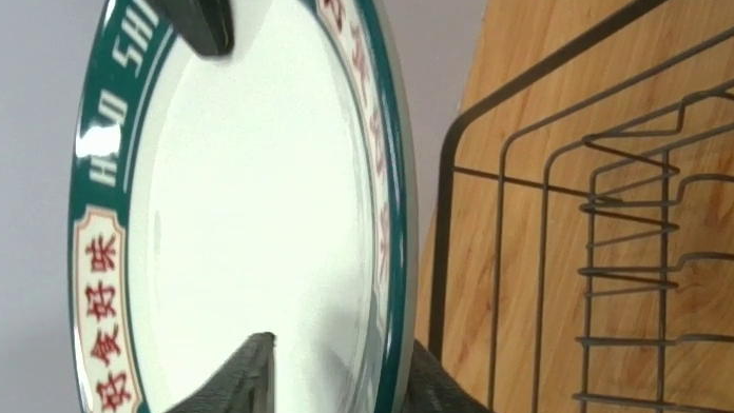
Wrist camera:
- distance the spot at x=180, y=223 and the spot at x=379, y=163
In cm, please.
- Around 12.7 cm.
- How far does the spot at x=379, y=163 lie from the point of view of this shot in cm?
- Around 11.4 cm.
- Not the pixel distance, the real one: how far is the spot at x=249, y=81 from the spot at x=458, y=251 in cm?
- Around 46.8 cm.
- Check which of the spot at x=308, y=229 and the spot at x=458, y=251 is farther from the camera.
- The spot at x=458, y=251.
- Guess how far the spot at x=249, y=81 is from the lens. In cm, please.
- Around 18.9 cm.
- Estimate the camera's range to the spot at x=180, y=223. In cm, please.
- Around 22.3 cm.
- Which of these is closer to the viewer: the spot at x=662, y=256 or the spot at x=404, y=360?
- The spot at x=404, y=360.
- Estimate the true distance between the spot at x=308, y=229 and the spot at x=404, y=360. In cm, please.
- Around 6.6 cm.
